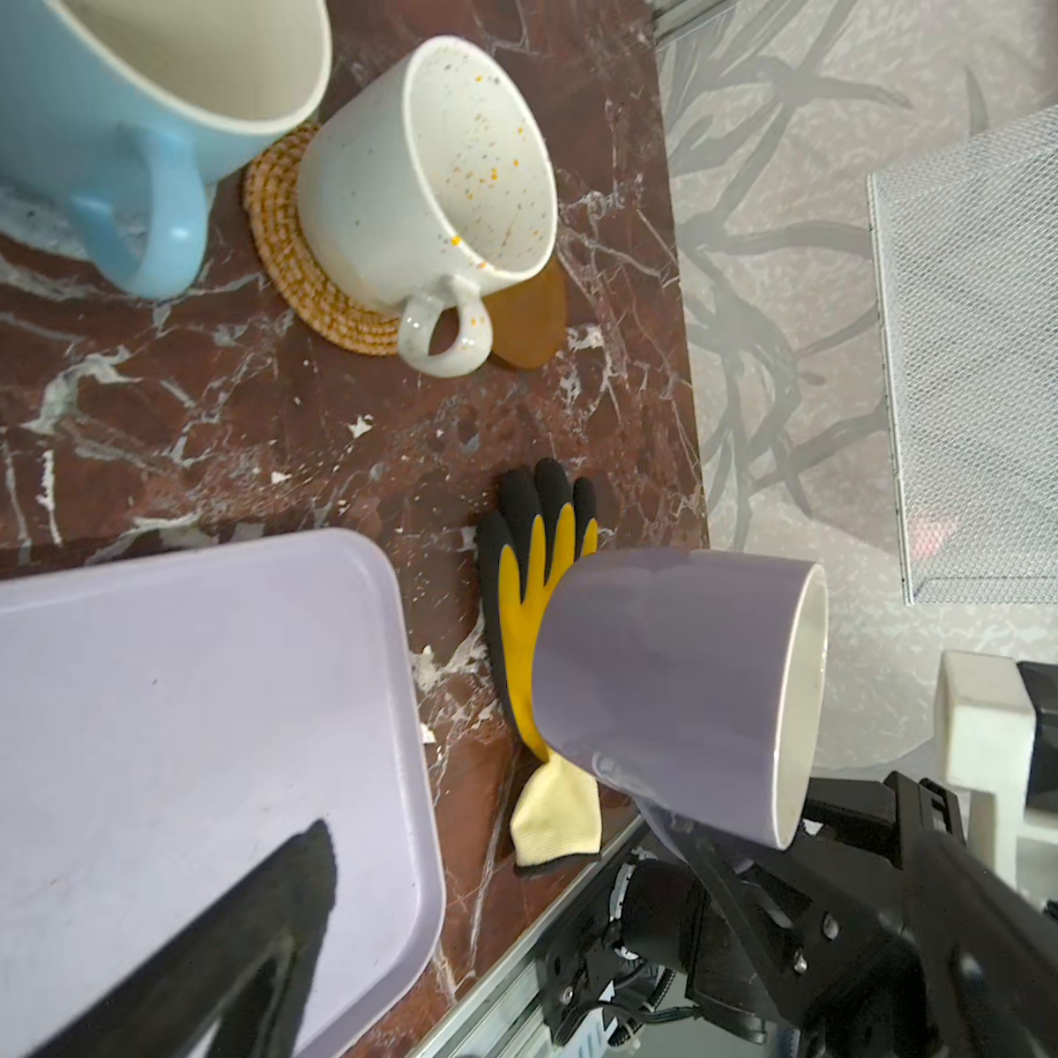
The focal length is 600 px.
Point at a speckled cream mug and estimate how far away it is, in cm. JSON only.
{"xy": [388, 214], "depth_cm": 24.2}
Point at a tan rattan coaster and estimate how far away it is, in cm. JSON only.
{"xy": [324, 306], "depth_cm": 29.3}
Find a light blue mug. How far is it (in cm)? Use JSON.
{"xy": [118, 100], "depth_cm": 15.0}
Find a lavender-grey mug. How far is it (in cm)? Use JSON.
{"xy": [682, 641], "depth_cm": 18.1}
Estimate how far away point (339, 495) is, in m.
0.300
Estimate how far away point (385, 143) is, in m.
0.230
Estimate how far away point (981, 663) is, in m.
0.182
